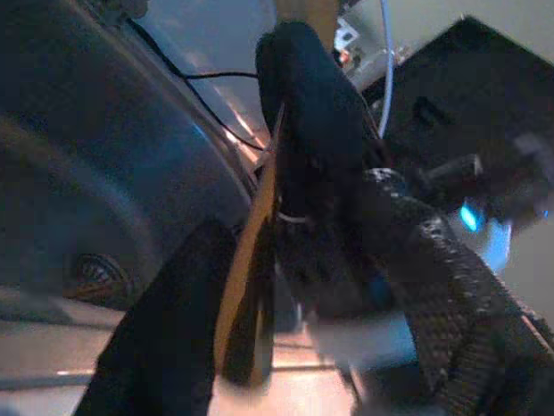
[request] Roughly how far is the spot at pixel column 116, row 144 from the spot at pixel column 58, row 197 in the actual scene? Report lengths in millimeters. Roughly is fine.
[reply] 100
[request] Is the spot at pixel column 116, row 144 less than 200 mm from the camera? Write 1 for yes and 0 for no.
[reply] 0
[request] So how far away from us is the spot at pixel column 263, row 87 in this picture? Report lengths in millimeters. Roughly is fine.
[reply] 124
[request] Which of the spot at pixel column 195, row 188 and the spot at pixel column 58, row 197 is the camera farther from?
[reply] spot at pixel column 195, row 188
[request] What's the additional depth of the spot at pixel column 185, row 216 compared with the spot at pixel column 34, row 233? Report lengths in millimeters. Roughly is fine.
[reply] 145
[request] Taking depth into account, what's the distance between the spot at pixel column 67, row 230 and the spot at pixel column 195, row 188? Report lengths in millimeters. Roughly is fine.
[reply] 178
